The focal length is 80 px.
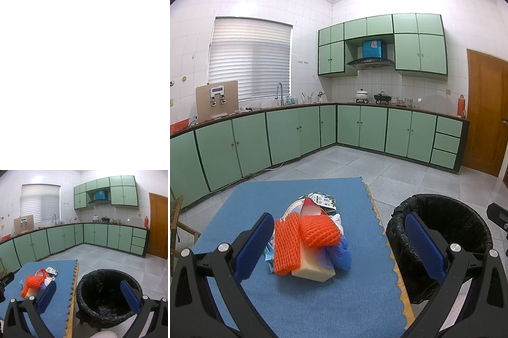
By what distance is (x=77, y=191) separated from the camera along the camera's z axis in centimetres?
246.5

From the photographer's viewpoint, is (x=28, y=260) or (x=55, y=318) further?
(x=28, y=260)

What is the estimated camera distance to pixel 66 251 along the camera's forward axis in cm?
232.3

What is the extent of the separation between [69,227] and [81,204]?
1.139m

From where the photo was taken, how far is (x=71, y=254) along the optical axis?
2088 millimetres

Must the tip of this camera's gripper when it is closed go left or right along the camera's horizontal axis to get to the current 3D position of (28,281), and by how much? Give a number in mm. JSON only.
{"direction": "left", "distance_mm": 251}

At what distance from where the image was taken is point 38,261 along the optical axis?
1.789 metres

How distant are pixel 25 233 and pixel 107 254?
207.4 cm

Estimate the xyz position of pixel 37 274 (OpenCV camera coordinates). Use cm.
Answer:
(-26.7, 11.6, 38.9)

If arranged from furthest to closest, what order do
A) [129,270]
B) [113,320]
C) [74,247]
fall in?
[74,247] → [129,270] → [113,320]

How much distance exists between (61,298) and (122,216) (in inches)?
108.79

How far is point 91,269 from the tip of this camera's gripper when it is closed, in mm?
1334

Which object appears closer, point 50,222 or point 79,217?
point 50,222

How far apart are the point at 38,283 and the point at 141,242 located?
2.195 metres

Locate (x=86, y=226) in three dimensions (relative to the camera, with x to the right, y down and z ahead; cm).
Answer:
(7.6, -95.4, 268.1)

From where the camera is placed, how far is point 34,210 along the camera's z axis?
1.777 metres

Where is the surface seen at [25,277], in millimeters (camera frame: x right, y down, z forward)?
(-451, 173, 462)

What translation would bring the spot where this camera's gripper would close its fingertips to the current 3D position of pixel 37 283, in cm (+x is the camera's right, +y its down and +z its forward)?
(-20.9, 8.0, 14.9)

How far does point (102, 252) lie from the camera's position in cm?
213.5

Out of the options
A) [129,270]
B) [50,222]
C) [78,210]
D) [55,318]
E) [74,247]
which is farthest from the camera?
[78,210]

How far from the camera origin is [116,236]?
208.9cm

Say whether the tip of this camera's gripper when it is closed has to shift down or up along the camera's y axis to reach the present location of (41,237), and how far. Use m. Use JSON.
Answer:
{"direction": "up", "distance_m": 0.469}

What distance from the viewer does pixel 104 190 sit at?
200.8 centimetres

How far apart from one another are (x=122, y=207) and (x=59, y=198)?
2.209 m

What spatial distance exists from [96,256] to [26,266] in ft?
5.168

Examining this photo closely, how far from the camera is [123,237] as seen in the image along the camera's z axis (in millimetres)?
1952

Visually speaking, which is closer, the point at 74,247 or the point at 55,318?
the point at 55,318
